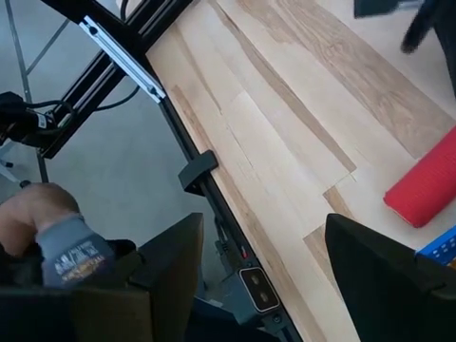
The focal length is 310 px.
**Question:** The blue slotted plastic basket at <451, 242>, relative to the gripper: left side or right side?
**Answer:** right

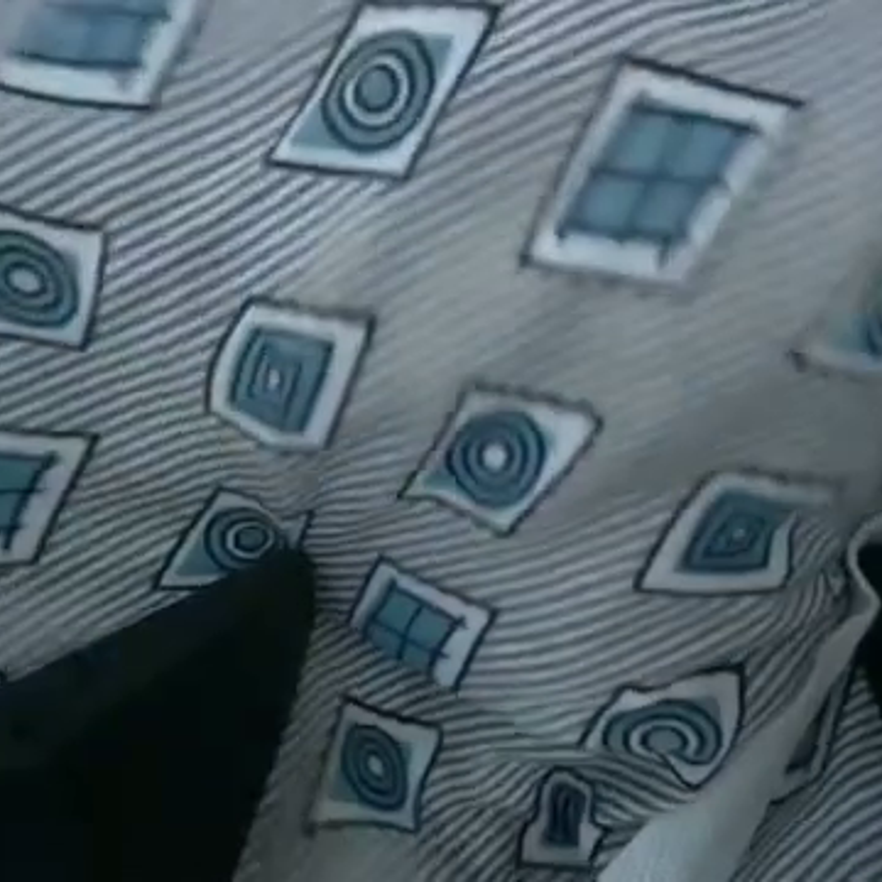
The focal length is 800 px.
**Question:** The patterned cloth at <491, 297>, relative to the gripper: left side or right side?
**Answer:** left

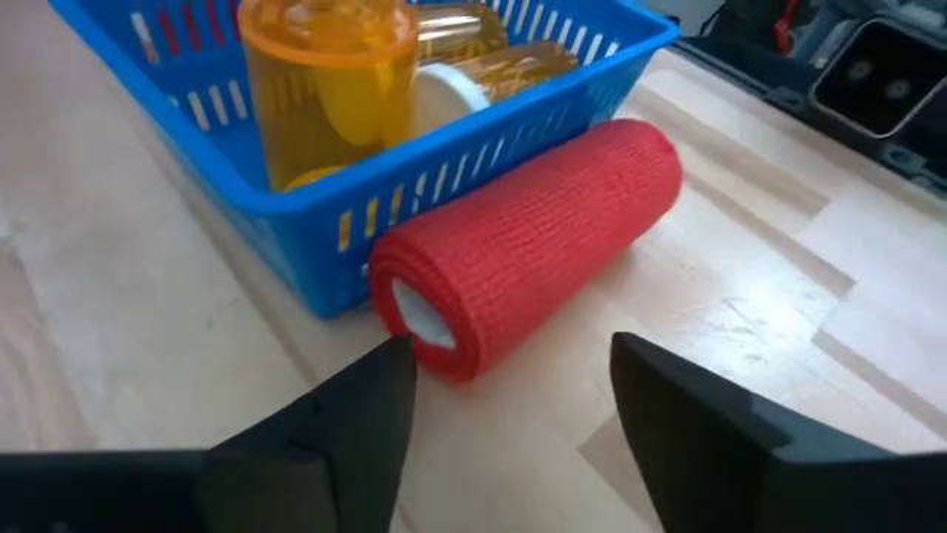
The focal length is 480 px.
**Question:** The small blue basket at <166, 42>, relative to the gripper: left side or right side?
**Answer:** left

